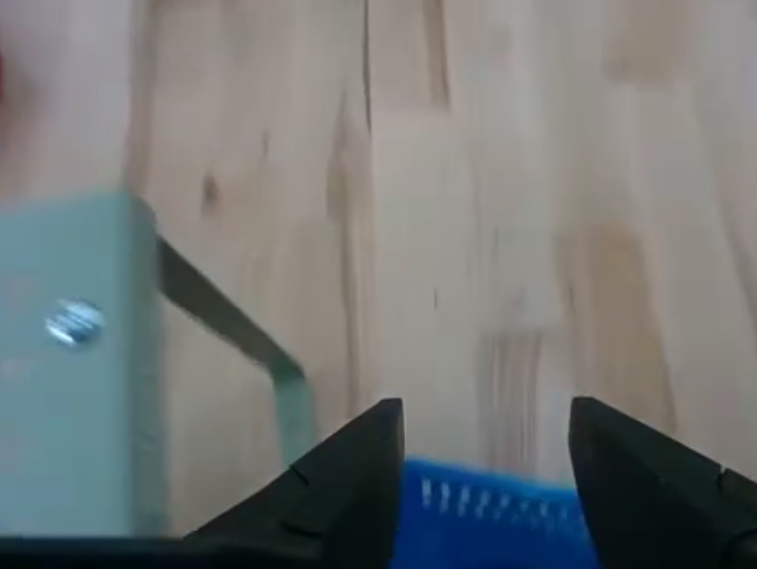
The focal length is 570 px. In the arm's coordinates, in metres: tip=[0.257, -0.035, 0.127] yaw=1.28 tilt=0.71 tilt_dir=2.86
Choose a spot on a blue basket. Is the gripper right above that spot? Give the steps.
Blue basket: pixel (491, 531)
Going straight down, the gripper lands at: (471, 469)
Error right in the picture ≈ 0.008 m
Error up in the picture ≈ -0.021 m
Picture right, in the arm's axes = (cos(yaw), sin(yaw)) = (cos(1.28), sin(1.28)) = (0.287, 0.958)
Picture up, in the arm's axes = (-sin(yaw), cos(yaw)) = (-0.958, 0.287)
Move = error right × picture right + error up × picture up = 0.008 × (0.287, 0.958) + (-0.021) × (-0.958, 0.287) = (0.022, 0.002) m
Goal = tip + move = (0.257, -0.035) + (0.022, 0.002) = (0.279, -0.033) m
Length of the move = √(0.022² + 0.002²) = 0.022 m
Lined up (within 0.02 m)? 0.022 ≥ 0.02, so no
